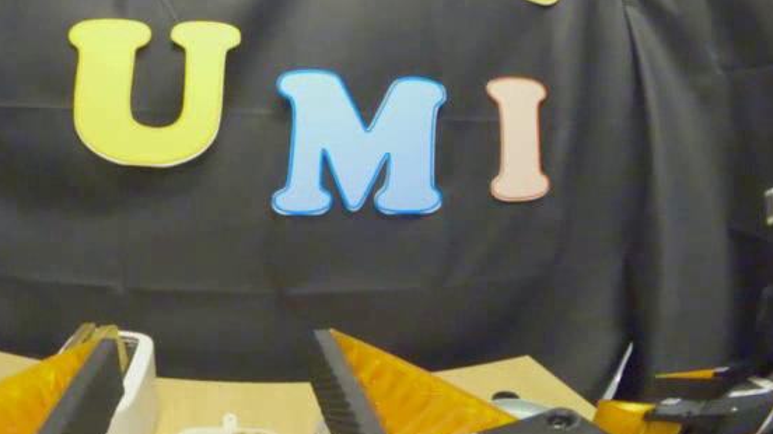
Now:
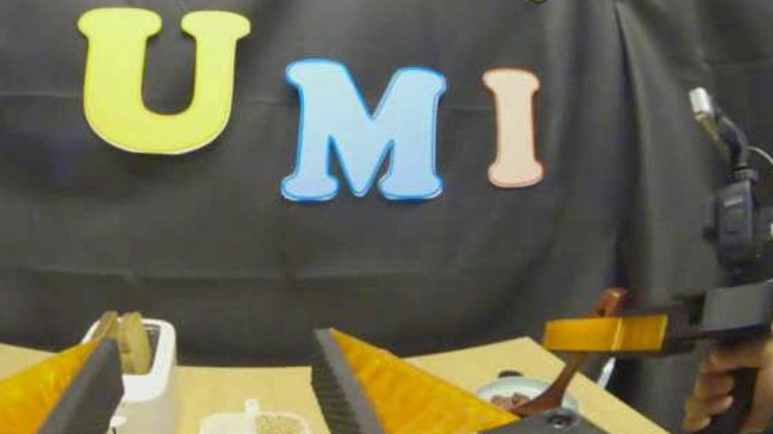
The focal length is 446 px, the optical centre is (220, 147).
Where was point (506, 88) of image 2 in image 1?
[510, 98]
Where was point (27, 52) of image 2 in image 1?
[19, 63]
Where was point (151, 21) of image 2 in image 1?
[141, 32]
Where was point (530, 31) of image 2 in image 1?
[536, 38]
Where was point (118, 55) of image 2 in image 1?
[108, 66]
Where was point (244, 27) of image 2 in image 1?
[235, 37]
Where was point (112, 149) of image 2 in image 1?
[102, 160]
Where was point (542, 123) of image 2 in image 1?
[549, 134]
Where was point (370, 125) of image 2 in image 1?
[365, 137]
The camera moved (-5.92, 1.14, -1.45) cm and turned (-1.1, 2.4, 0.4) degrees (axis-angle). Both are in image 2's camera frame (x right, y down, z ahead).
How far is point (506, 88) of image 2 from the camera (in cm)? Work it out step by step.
Same point in image 1: (510, 98)
Lens distortion: too large to triangulate
Depth ≈ 92.0 cm
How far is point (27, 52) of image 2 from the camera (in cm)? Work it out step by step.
Same point in image 1: (19, 63)
Lens distortion: too large to triangulate
Depth ≈ 88.3 cm
